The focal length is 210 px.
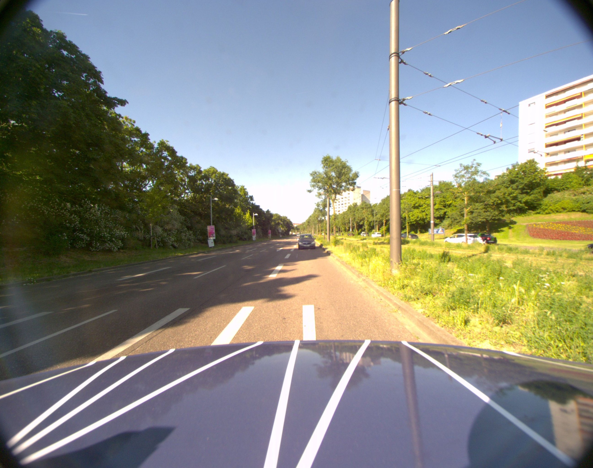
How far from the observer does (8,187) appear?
28.5ft

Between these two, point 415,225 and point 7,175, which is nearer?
point 7,175

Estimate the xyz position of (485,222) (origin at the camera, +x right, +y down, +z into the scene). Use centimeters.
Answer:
(3556, -258, 3940)

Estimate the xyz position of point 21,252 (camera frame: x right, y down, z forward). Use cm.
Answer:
(-1440, 85, 1086)

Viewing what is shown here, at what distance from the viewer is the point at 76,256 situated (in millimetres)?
12775

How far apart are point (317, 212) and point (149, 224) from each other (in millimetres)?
25427

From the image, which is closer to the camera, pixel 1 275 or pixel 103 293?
pixel 103 293

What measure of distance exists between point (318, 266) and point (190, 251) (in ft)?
50.2

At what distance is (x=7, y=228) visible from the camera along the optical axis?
36.2 feet

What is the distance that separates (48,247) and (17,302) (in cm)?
794

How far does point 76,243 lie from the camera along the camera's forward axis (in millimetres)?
13441

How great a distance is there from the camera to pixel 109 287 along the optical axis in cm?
737

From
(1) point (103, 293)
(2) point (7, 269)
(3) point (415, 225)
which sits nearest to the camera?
(1) point (103, 293)

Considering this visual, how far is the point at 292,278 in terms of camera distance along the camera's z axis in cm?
782

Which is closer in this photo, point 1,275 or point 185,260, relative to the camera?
point 1,275

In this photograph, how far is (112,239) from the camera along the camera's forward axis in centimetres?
1515

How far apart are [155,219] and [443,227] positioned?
2042 inches

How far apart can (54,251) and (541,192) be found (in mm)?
58758

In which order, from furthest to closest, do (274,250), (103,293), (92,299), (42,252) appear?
(274,250) → (42,252) → (103,293) → (92,299)

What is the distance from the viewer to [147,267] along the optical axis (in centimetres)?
1212

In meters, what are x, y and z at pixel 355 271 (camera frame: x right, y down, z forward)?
(2.22, 1.34, 8.03)

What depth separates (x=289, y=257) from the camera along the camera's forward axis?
15076mm

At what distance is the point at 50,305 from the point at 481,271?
39.2 feet
